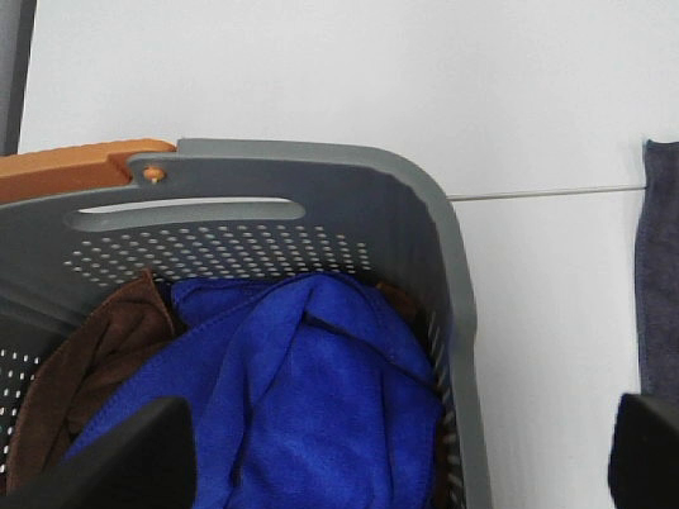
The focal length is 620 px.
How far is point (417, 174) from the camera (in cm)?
26.7
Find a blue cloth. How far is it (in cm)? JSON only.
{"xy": [290, 418], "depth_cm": 35.2}
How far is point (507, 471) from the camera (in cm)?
41.4
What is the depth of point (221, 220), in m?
0.324
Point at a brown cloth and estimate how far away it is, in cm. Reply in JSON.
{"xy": [90, 367], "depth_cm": 37.4}
